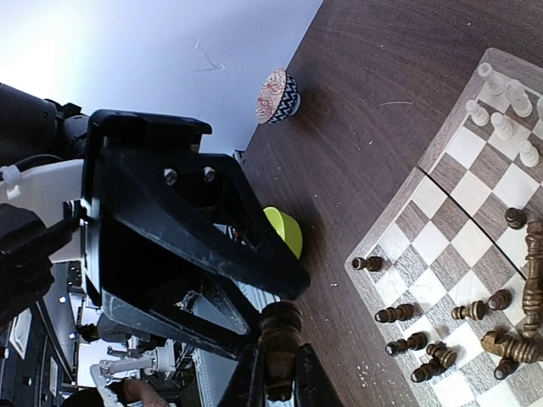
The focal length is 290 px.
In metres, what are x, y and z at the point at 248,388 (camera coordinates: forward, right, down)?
(0.063, -0.007, 0.048)

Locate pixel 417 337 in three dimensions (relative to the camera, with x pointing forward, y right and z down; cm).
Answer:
(20.9, 12.2, 11.8)

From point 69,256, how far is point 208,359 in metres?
0.75

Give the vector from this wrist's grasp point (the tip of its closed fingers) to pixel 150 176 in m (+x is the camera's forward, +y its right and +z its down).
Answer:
(0.003, -0.046, -0.063)

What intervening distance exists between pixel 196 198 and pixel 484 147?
0.749 feet

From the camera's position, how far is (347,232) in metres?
0.37

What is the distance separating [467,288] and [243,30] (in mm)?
641

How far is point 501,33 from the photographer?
198 mm

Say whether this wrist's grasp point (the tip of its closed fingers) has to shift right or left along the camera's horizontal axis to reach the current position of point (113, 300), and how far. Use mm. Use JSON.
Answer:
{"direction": "left", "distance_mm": 73}

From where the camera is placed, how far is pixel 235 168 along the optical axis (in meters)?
0.14

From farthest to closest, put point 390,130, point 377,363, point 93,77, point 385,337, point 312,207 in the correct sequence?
point 93,77
point 312,207
point 390,130
point 377,363
point 385,337

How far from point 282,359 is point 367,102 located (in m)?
0.37

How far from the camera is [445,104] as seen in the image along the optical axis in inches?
10.28

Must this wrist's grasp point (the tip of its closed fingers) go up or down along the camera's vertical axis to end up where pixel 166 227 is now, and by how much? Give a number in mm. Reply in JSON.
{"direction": "up", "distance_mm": 46}

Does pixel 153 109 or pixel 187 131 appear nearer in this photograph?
pixel 187 131

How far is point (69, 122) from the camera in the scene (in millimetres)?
164

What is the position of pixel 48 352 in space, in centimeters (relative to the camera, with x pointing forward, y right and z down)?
(223.4, -256.3, 170.7)

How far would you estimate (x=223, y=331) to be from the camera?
0.349 ft

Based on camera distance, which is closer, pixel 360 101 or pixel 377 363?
pixel 377 363

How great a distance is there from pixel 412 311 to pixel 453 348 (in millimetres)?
54

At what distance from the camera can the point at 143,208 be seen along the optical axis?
0.09 meters

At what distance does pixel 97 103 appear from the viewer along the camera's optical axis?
590 mm

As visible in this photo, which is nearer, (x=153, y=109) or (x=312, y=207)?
(x=312, y=207)

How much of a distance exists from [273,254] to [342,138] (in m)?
0.34

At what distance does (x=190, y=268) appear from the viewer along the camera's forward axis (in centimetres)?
14.1

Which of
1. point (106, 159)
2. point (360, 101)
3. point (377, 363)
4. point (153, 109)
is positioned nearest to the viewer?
point (106, 159)

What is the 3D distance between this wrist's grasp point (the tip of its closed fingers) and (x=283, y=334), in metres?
0.009
